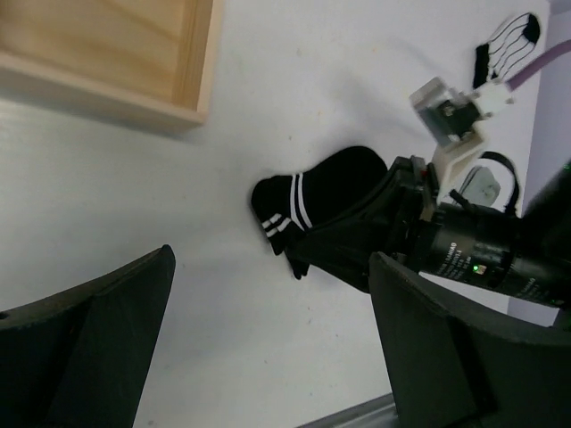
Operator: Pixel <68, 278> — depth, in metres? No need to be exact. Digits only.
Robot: 0.22
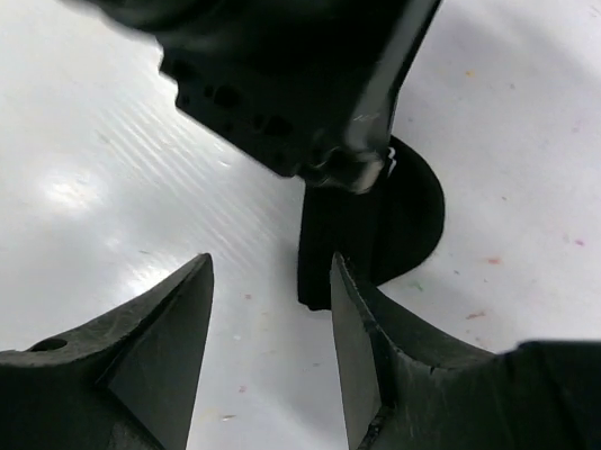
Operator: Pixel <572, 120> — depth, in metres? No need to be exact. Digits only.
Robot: 0.22
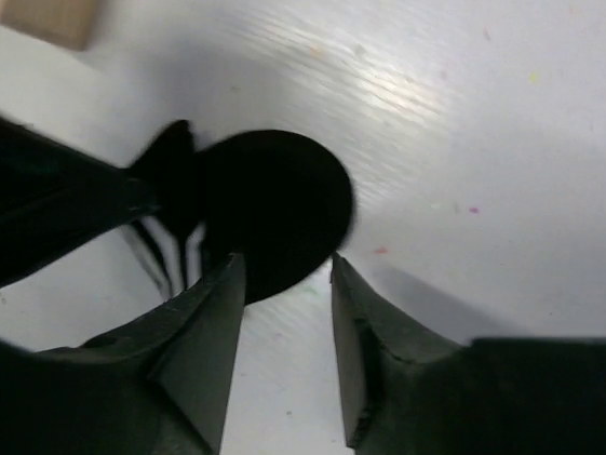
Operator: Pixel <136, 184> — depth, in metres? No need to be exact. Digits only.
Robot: 0.19
